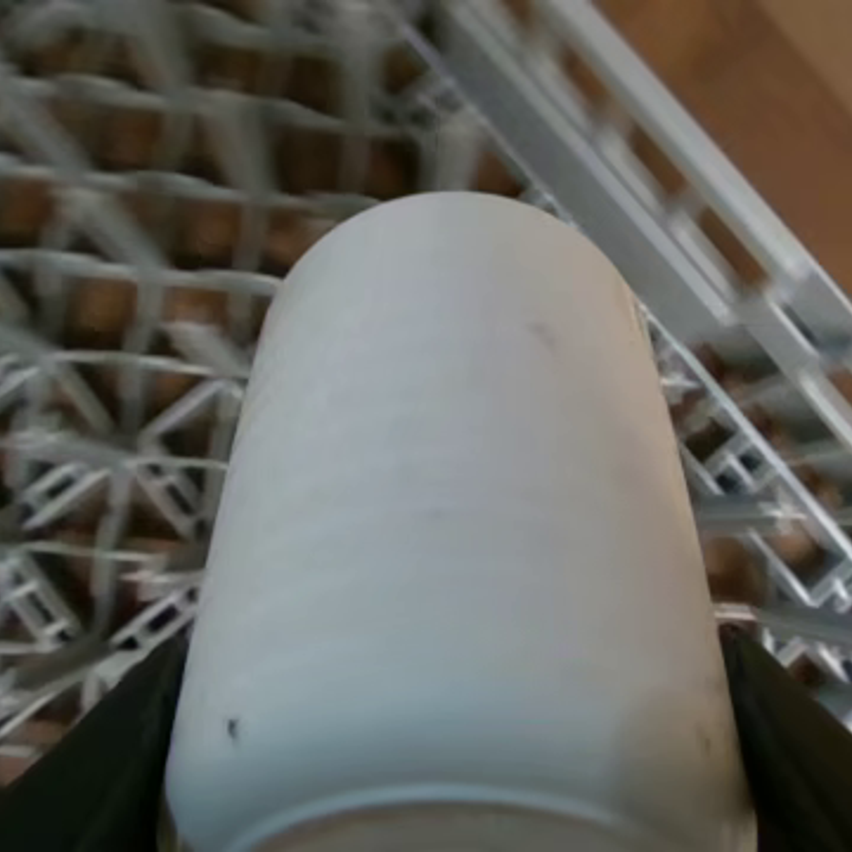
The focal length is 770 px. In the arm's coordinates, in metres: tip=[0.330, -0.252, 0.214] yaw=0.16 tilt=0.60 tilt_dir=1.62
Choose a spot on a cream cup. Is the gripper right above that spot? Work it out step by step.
Cream cup: at (453, 474)
Where the gripper would land: (431, 704)
Offset right in the image ≈ 0.001 m
Offset up in the image ≈ 0.026 m
Image right, in the arm's axes = (cos(yaw), sin(yaw)) = (cos(0.16), sin(0.16)) = (0.987, 0.159)
Image up, in the arm's axes = (-sin(yaw), cos(yaw)) = (-0.159, 0.987)
Move = offset right × image right + offset up × image up = 0.001 × (0.987, 0.159) + 0.026 × (-0.159, 0.987) = (-0.003, 0.026) m
New position = tip + move = (0.330, -0.252) + (-0.003, 0.026) = (0.327, -0.226) m
Length of the move = √((-0.003)² + 0.026²) = 0.026 m
Lined up (within 0.02 m)? 0.026 ≥ 0.02, so no
